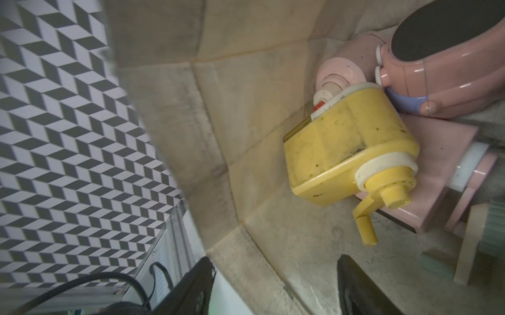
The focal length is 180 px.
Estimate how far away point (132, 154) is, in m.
0.41
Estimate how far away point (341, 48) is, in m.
0.17
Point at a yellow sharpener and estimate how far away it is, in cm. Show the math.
Position in the image: (351, 150)
Endpoints: (317, 115), (390, 208)
Apparent span = sqrt((390 - 317)^2 + (208 - 115)^2) = 118 px
Physical span ≈ 8.1 cm
Distance = focal length * physical span / apparent span = 180 * 8.1 / 118 = 12.4 cm
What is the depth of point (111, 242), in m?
0.46
